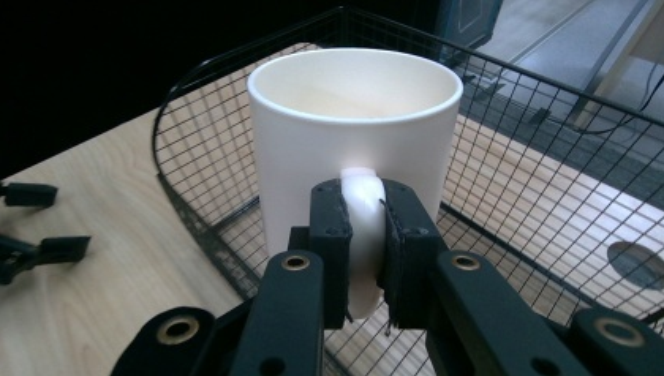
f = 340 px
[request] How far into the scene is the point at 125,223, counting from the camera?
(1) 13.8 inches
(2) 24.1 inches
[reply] (1) 13.8 inches
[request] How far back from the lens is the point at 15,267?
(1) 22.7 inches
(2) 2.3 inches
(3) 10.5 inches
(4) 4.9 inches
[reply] (3) 10.5 inches
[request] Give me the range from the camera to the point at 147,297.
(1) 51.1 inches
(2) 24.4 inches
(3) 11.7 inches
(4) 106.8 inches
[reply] (3) 11.7 inches
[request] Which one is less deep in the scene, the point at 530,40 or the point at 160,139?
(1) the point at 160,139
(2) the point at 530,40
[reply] (1) the point at 160,139
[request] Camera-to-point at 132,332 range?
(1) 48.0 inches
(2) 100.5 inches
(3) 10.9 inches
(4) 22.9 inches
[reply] (3) 10.9 inches
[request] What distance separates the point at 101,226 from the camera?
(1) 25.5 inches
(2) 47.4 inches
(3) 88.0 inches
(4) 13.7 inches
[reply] (4) 13.7 inches
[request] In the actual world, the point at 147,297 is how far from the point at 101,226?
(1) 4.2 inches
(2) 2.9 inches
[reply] (1) 4.2 inches
